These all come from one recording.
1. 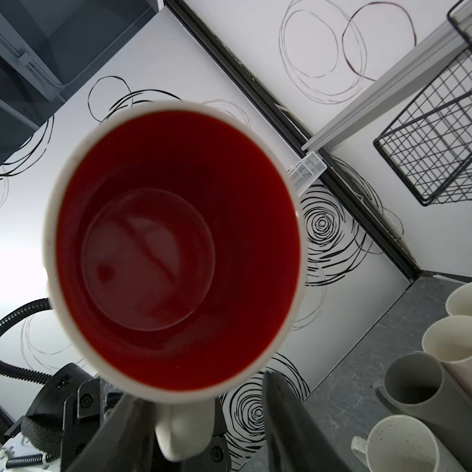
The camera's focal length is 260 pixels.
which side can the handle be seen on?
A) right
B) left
A
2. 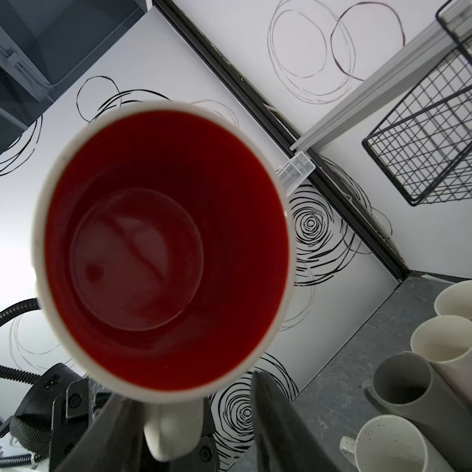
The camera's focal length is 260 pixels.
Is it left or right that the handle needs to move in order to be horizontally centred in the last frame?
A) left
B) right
A
